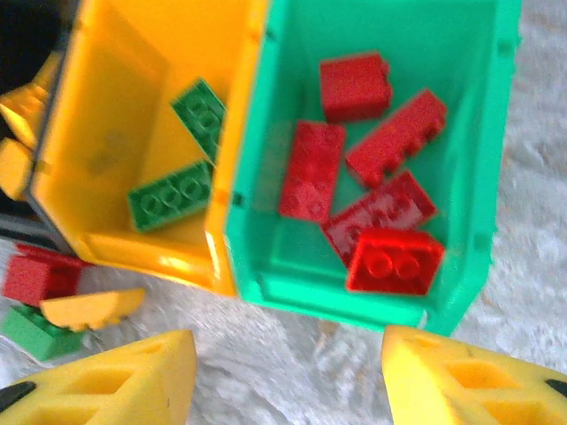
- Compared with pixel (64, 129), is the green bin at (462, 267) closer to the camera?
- yep
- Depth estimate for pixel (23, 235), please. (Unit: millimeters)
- 261 millimeters
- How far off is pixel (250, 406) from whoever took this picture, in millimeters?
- 239 millimeters
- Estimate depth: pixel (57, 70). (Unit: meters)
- 0.212 meters
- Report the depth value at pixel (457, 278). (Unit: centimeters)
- 15.5 centimeters
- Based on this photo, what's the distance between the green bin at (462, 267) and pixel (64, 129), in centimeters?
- 22.7 centimeters
